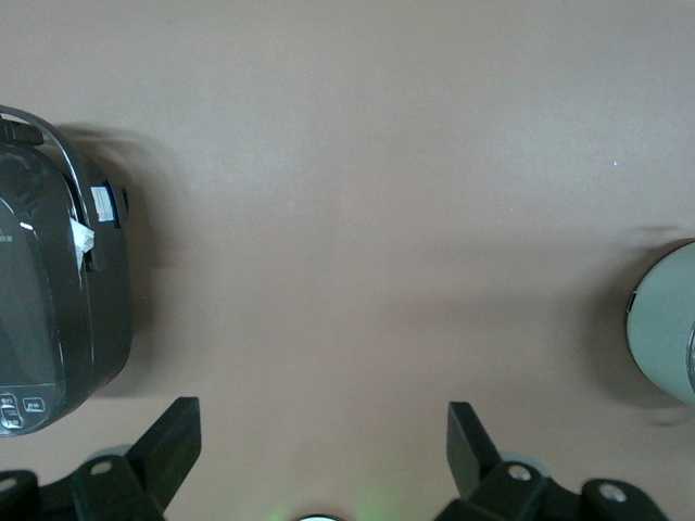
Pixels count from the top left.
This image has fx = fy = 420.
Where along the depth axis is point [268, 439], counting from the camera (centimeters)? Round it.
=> 69
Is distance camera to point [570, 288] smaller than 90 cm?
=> Yes.
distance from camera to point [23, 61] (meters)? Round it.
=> 0.59
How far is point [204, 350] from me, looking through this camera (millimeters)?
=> 661
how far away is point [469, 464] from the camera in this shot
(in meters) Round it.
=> 0.12
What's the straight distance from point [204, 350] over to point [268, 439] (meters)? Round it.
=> 0.18
